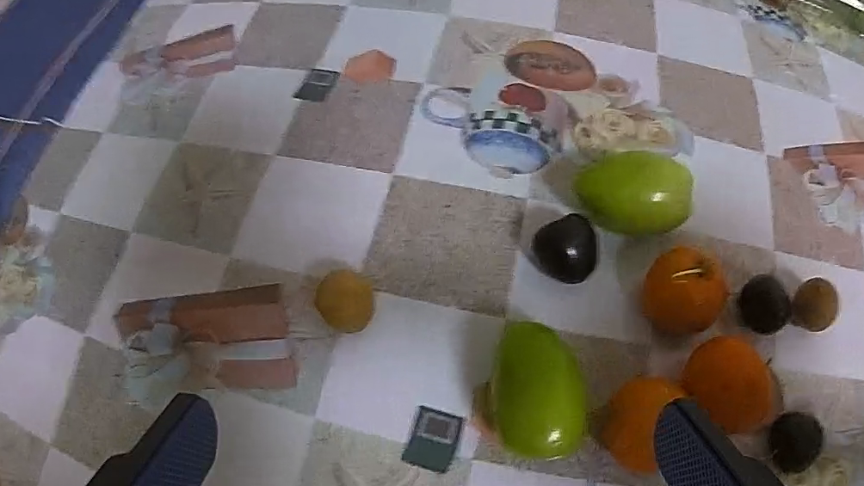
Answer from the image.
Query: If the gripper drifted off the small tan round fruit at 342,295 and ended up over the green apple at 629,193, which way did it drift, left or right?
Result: Right.
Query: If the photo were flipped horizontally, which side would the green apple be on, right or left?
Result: Left.
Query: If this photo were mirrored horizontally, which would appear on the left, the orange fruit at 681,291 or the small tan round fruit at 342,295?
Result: The orange fruit.
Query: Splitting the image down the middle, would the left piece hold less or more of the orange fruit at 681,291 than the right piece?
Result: Less.
